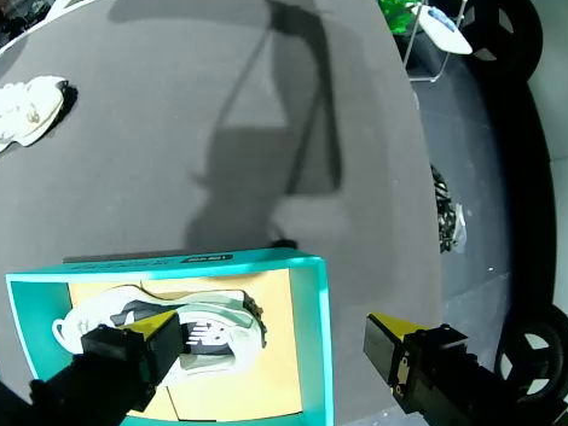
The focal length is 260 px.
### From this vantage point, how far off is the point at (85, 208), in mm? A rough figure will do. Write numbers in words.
Three hundred six millimetres

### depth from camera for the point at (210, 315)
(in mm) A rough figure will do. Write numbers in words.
Two hundred forty-nine millimetres

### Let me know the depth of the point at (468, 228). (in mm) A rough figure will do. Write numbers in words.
One thousand three hundred forty-six millimetres

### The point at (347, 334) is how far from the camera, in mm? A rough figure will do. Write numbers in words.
Three hundred sixty-two millimetres

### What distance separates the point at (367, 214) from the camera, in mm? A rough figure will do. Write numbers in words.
Three hundred eighty-two millimetres

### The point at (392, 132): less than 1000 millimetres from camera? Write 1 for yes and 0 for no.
1

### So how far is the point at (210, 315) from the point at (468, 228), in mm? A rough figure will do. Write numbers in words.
One thousand six hundred eighty-one millimetres

